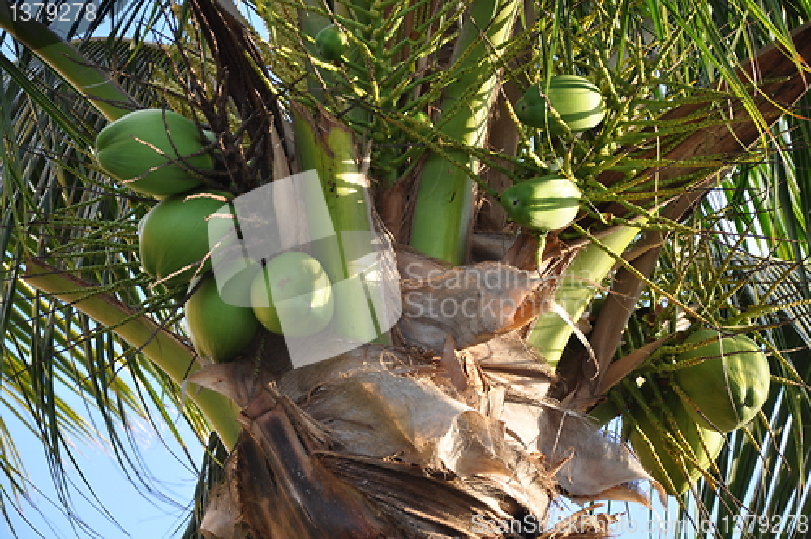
### Would a 0.37 meters slot accommodate the green coconut at (153,151) widthwise?
yes

